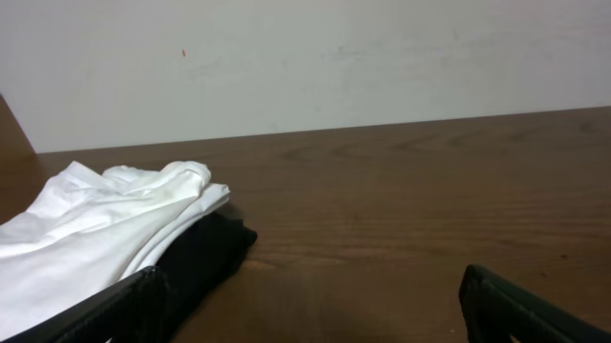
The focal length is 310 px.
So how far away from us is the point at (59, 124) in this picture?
Approximately 60.5 centimetres.
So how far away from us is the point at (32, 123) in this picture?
Approximately 60.2 centimetres.
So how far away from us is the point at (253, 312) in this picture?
Approximately 27.8 centimetres.
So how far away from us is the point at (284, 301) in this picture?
Approximately 28.6 centimetres.
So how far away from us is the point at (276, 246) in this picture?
Approximately 34.8 centimetres.
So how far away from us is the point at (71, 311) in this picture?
Approximately 6.5 centimetres.
